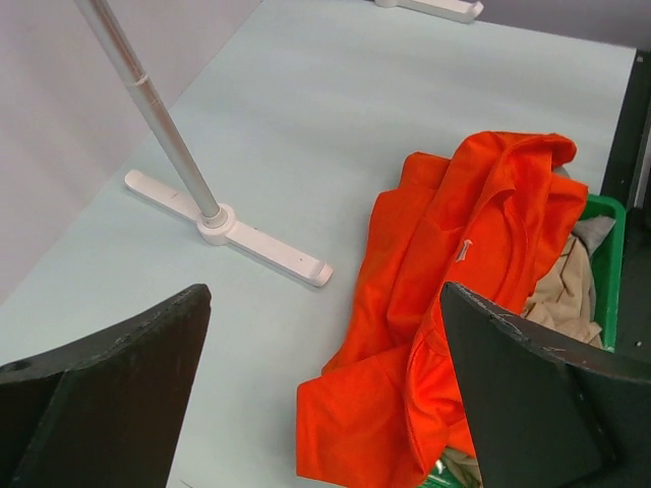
From the viewpoint of this photo, the green basket at pixel <606, 259> is 43.8 cm away.
The horizontal offset in the image from the tool tip to the green basket at pixel <606, 259> is 31.2 cm right.
